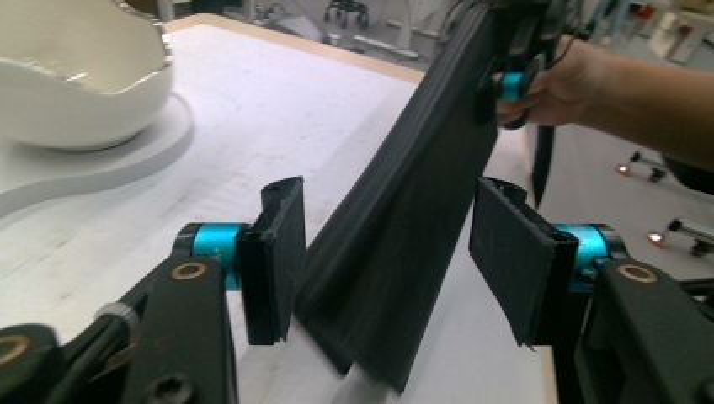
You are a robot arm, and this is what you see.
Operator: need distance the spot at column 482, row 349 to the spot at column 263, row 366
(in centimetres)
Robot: About 12.7 centimetres.
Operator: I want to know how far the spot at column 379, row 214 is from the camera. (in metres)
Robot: I'd say 0.139 metres.
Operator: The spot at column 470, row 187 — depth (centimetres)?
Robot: 20.9 centimetres from the camera.
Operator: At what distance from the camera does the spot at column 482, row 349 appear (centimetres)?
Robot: Close to 21.7 centimetres.
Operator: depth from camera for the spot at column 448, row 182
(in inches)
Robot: I'd estimate 7.4 inches.
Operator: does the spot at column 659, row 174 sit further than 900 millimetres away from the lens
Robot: yep
